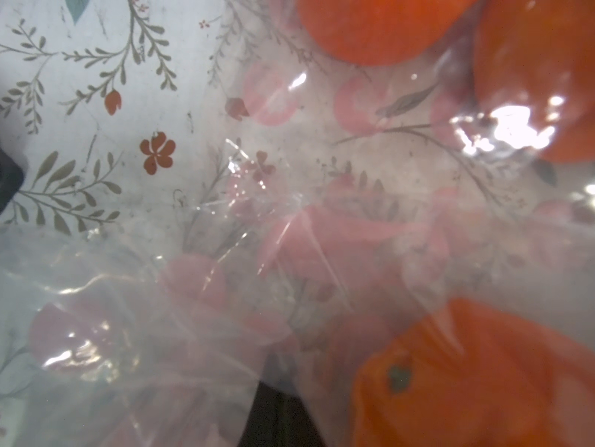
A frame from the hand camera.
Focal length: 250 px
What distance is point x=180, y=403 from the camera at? roughly 9 centimeters
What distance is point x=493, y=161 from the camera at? roughly 11 centimeters
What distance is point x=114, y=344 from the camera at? roughly 10 centimeters
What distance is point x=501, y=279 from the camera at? roughly 10 centimeters
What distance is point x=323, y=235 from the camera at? roughly 10 centimeters
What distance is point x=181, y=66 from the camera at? roughly 11 centimeters
